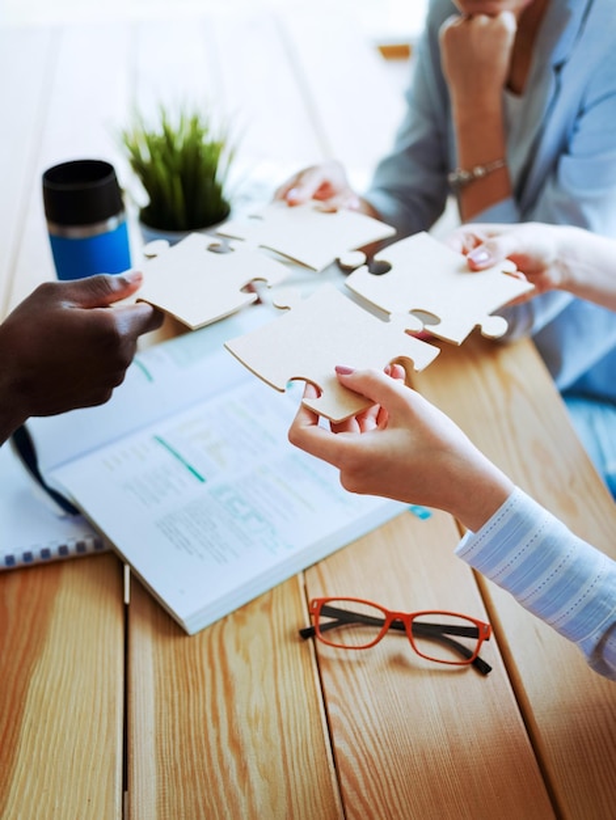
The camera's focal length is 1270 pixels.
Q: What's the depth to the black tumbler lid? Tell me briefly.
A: The black tumbler lid sits 1197 mm from the camera.
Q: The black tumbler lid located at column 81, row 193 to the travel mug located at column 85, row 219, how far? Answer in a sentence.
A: Measured point to point, the black tumbler lid located at column 81, row 193 and the travel mug located at column 85, row 219 are 32 mm apart.
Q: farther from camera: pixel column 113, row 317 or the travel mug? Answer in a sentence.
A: Of pixel column 113, row 317 and the travel mug, the camera is farther from the travel mug.
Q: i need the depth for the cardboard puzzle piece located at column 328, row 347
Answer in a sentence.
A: The cardboard puzzle piece located at column 328, row 347 sits 990 mm from the camera.
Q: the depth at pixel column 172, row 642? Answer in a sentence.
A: Pixel column 172, row 642 lies at roughly 1042 mm from the camera.
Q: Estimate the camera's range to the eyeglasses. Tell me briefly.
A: The eyeglasses lie at roughly 1047 mm from the camera.
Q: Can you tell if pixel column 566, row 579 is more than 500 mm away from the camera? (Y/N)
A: Y.
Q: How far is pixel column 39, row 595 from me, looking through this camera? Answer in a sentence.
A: The camera sees pixel column 39, row 595 at a depth of 1080 mm.
